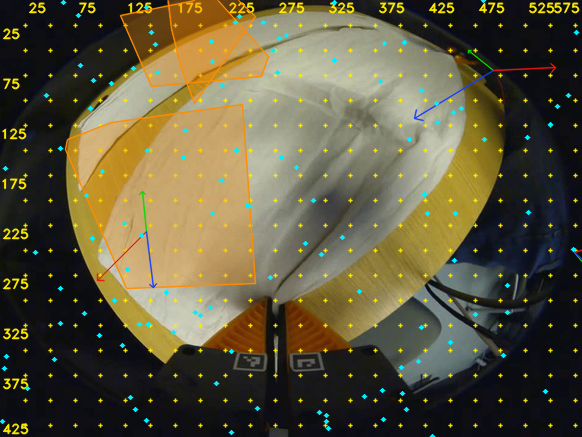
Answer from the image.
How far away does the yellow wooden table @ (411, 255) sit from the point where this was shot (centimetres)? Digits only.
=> 13.6
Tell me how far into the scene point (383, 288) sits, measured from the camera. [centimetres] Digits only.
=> 13.6
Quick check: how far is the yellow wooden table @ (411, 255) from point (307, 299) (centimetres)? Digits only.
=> 9.5
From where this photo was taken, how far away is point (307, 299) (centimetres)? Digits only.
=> 13.9
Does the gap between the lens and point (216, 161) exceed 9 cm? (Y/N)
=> Y.
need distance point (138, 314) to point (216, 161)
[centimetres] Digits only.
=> 20.9
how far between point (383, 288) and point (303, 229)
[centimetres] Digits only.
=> 8.7
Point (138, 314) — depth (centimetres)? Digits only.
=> 14.2
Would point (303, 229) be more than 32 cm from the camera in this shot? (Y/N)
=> N.
